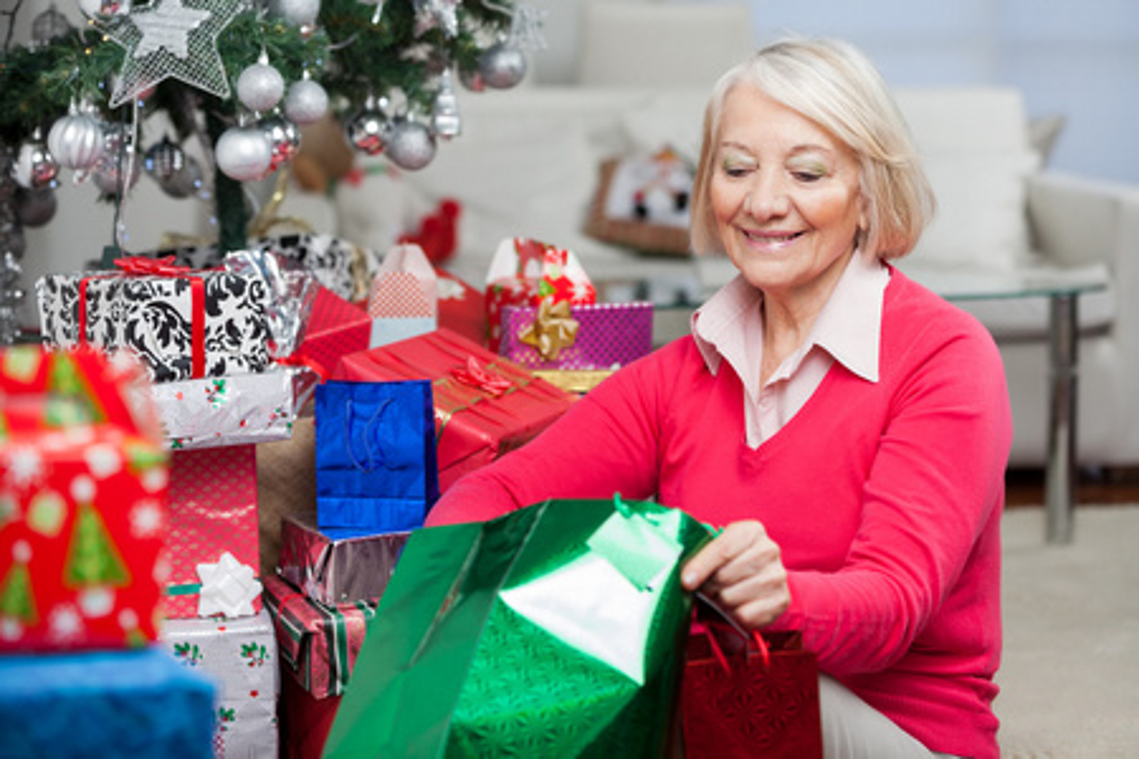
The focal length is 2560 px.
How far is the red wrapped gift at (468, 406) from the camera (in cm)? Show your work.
Edges: (334, 374), (578, 398)
True size ~ 27.4 cm
Size in the image = sqrt((578 - 334)**2 + (398 - 374)**2) = 245 px
Depth = focal length * true size / size in the image = 2560 * 27.4 / 245 = 286.3 cm
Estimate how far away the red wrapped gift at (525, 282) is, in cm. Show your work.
Edges: (497, 248), (497, 348)
True size ~ 12.4 cm
Size in the image = 348 - 248 = 100 px
Depth = focal length * true size / size in the image = 2560 * 12.4 / 100 = 317.4 cm
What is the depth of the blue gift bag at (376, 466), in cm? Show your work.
Edges: (376, 382), (376, 533)
True size ~ 16.2 cm
Size in the image = 533 - 382 = 151 px
Depth = focal length * true size / size in the image = 2560 * 16.2 / 151 = 274.6 cm
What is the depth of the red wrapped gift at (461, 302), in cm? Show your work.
Edges: (437, 269), (484, 344)
True size ~ 11.4 cm
Size in the image = sqrt((484 - 437)**2 + (344 - 269)**2) = 89 px
Depth = focal length * true size / size in the image = 2560 * 11.4 / 89 = 327.9 cm
